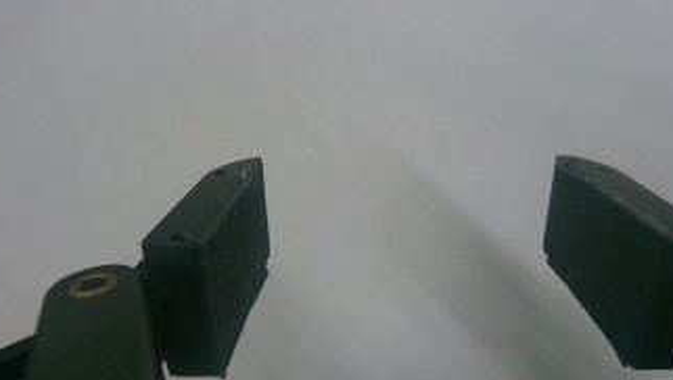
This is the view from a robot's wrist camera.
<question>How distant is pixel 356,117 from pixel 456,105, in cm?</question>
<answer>They're about 3.7 cm apart.</answer>
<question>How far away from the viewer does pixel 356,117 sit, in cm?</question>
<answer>17.1 cm, roughly.</answer>
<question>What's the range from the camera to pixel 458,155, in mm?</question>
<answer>Somewhere near 151 mm.</answer>
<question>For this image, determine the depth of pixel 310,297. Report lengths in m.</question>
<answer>0.146 m or so.</answer>
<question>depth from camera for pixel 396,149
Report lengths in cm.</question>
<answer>Depth: 16.0 cm.</answer>
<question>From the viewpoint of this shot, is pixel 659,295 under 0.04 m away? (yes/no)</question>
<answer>No.</answer>
